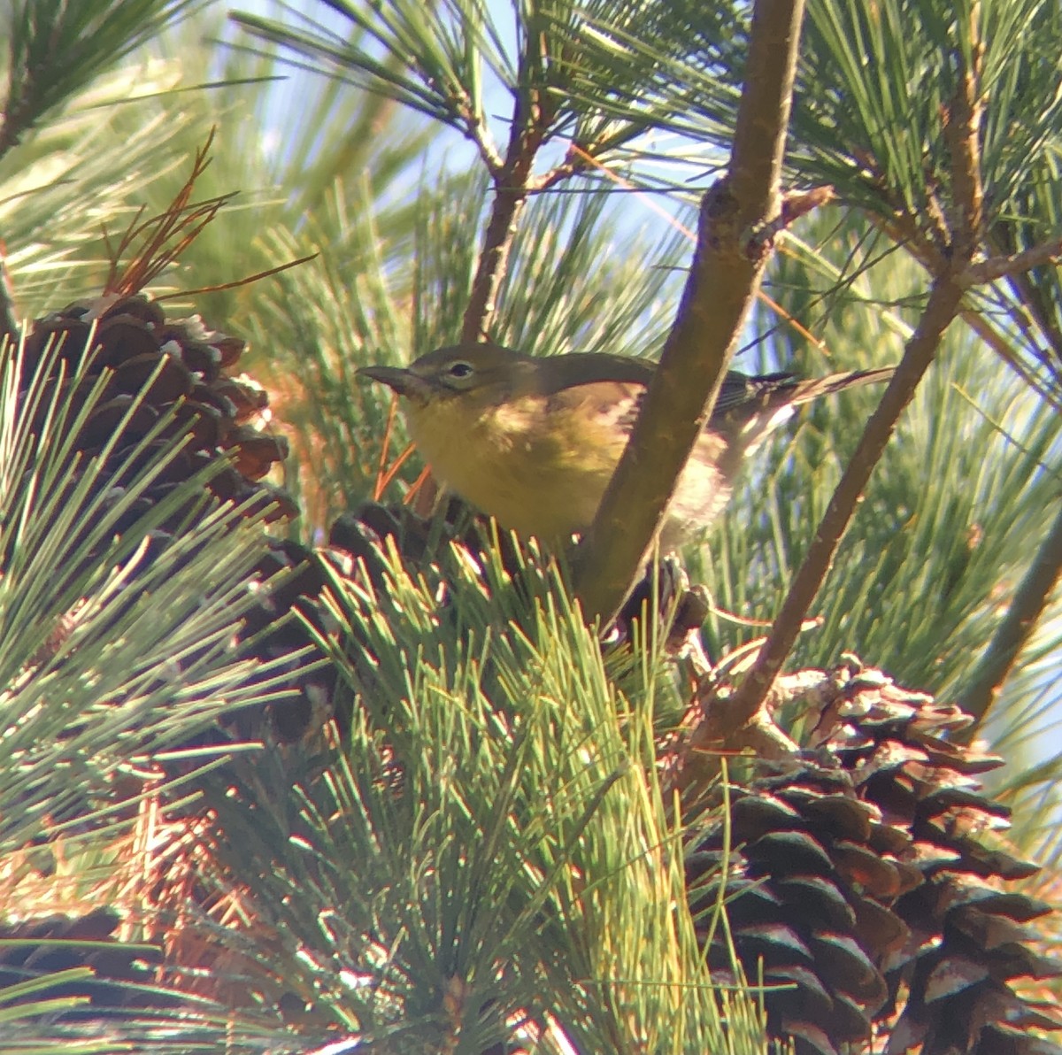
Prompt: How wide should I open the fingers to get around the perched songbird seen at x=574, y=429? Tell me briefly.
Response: Close to 2.0 inches.

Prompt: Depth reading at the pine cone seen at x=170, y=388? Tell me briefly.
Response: Approximately 19.2 inches.

